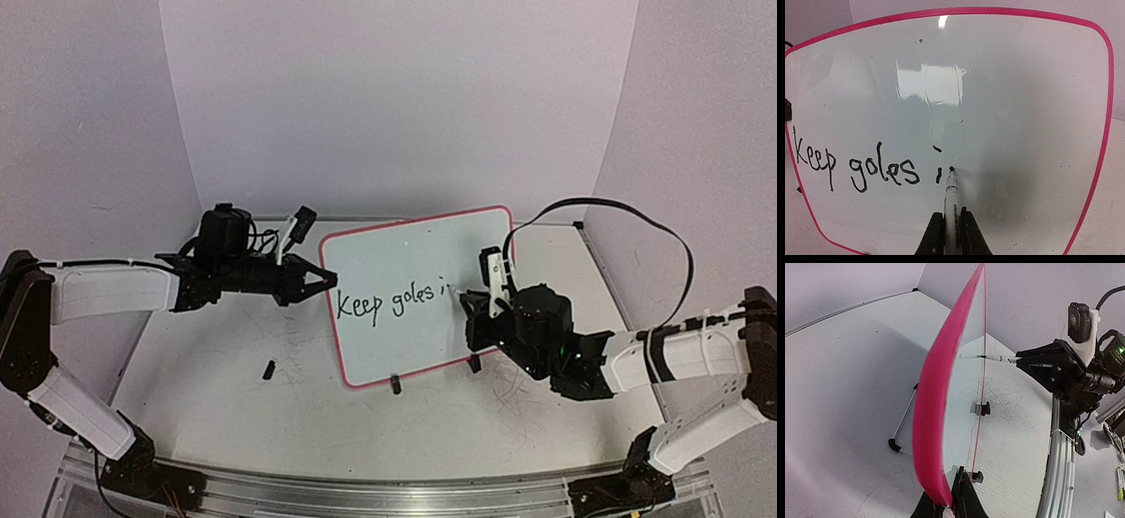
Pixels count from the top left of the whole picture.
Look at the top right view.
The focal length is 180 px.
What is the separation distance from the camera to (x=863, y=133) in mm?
148

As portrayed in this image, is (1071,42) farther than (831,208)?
No

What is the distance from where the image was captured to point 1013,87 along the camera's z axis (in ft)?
0.41

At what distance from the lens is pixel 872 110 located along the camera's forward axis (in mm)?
142

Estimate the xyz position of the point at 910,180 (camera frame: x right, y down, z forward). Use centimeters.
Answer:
(-3.5, 4.5, 15.2)

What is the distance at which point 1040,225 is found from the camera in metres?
0.15

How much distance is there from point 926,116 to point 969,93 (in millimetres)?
36

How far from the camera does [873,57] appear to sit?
131 mm

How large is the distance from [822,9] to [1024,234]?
88.7 centimetres

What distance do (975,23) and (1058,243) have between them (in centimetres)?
22.7

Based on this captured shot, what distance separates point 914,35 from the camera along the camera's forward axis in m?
0.12

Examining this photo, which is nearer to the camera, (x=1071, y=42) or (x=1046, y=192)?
(x=1071, y=42)

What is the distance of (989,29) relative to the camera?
0.379 ft

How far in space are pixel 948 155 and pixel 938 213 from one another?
61mm

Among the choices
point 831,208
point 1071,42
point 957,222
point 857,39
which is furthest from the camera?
point 831,208

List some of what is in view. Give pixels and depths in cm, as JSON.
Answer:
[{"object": "white marker", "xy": [950, 194], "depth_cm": 11.1}]

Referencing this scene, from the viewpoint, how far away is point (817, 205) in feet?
0.61

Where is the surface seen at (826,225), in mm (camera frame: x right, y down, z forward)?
(-176, 137, 193)
